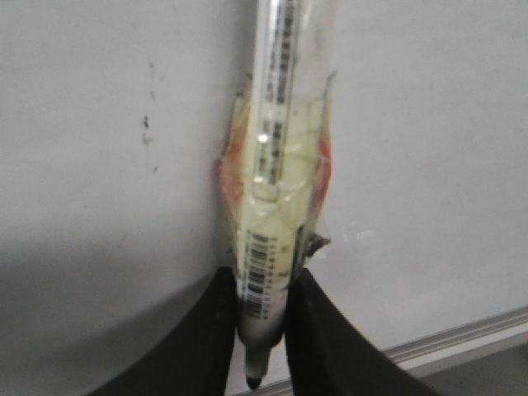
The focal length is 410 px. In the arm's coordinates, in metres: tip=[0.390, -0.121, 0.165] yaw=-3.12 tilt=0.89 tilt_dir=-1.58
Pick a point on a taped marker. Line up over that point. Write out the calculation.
Taped marker: at (268, 214)
Where the gripper would land: (263, 297)
Error right in the image ≈ -0.002 m
Error up in the image ≈ 0.007 m
Image right, in the arm's axes = (cos(yaw), sin(yaw)) = (cos(-3.12), sin(-3.12)) = (-1.000, -0.022)
Image up, in the arm's axes = (-sin(yaw), cos(yaw)) = (0.022, -1.000)
Move = error right · image right + error up · image up = -0.002 · (-1.000, -0.022) + 0.007 · (0.022, -1.000) = (0.002, -0.007) m
New position = tip + move = (0.390, -0.121) + (0.002, -0.007) = (0.392, -0.128) m
Length of the move = √(0.002² + (-0.007)²) = 0.007 m
Lined up before the move (within 0.02 m)? 0.007 < 0.02, so yes
